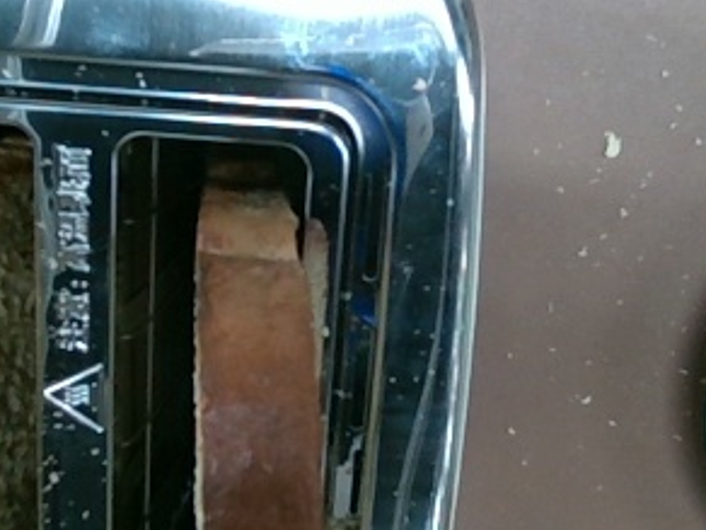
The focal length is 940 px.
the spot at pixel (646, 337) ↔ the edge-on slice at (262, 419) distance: 26.1cm
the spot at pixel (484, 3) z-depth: 34.2cm
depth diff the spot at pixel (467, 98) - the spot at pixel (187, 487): -4.5cm
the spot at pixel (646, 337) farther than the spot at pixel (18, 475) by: 15.0cm
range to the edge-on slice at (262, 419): 13.9cm
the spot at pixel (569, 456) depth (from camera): 38.0cm
